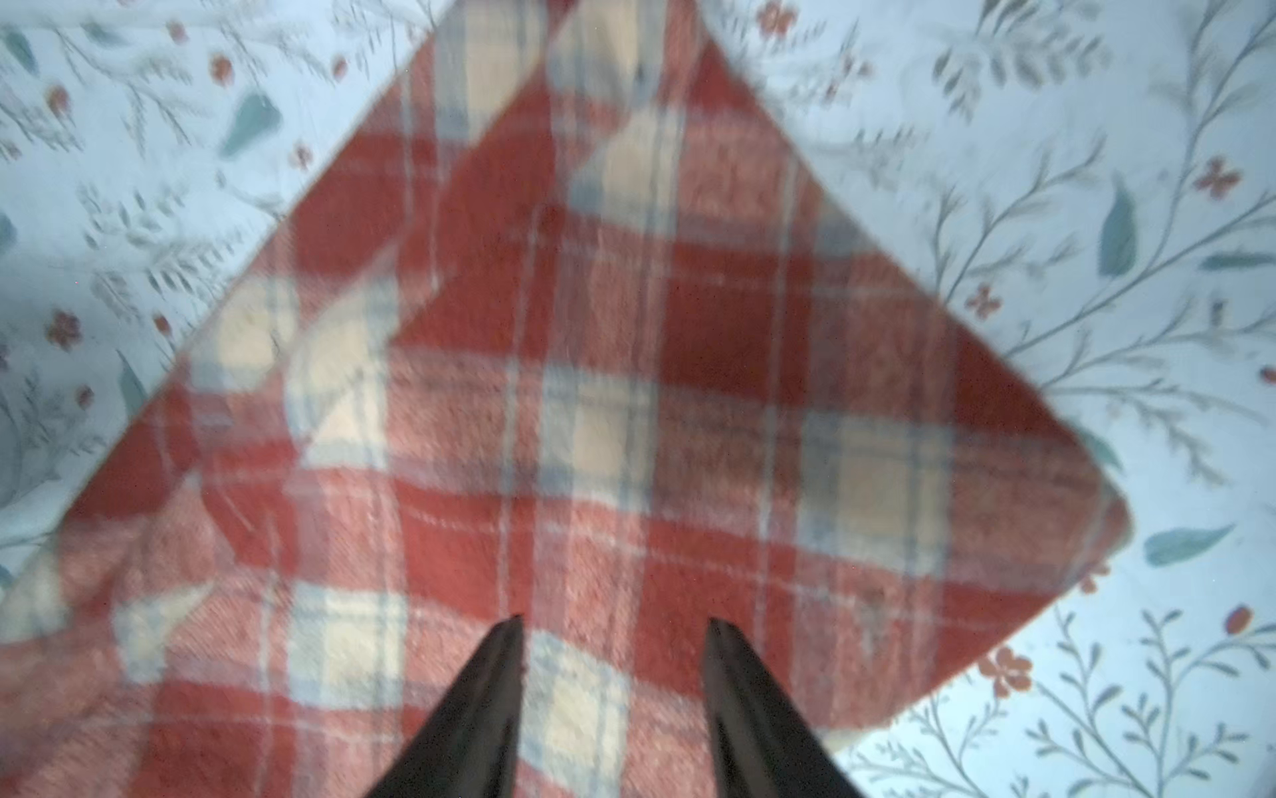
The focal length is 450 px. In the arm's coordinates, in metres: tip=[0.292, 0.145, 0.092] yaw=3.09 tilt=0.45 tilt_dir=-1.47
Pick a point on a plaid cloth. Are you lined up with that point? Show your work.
Plaid cloth: pixel (569, 380)
Where the gripper would land: (640, 533)
Offset right in the image ≈ -0.029 m
Offset up in the image ≈ 0.055 m
Image right, in the arm's axes = (cos(yaw), sin(yaw)) = (cos(3.09), sin(3.09)) = (-0.999, 0.052)
Image up, in the arm's axes = (-sin(yaw), cos(yaw)) = (-0.052, -0.999)
Move = offset right · image right + offset up · image up = -0.029 · (-0.999, 0.052) + 0.055 · (-0.052, -0.999) = (0.026, -0.056) m
Target = tip + move = (0.292, 0.145) + (0.026, -0.056) = (0.318, 0.089) m
Length of the move = √(0.026² + (-0.056)²) = 0.062 m
Lined up (within 0.02 m)? 0.062 ≥ 0.02, so no
